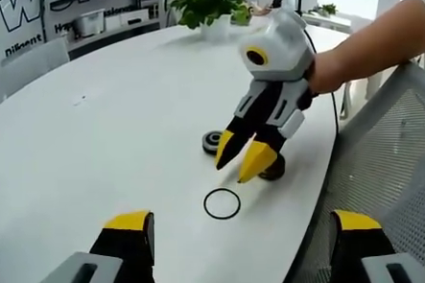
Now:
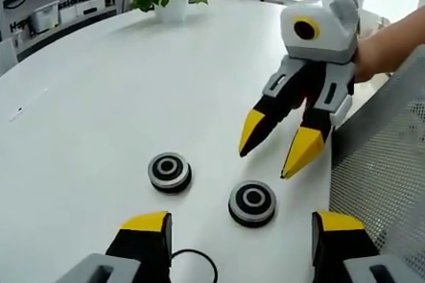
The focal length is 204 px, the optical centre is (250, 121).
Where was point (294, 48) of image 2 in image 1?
moved
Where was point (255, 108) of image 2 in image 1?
moved
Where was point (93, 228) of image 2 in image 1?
[155, 175]
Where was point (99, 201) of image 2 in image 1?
[162, 159]
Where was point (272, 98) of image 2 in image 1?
moved
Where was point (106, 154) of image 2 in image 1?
[168, 131]
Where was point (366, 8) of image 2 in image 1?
hidden
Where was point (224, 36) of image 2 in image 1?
hidden
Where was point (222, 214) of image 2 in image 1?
hidden
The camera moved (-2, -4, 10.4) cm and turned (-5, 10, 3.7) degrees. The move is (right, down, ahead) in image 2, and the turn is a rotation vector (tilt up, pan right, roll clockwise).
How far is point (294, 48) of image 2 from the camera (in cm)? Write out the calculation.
In image 1: it moved, so can't triangulate
Depth ~ 21.2 cm
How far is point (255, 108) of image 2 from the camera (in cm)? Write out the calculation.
In image 1: it moved, so can't triangulate
Depth ~ 21.3 cm
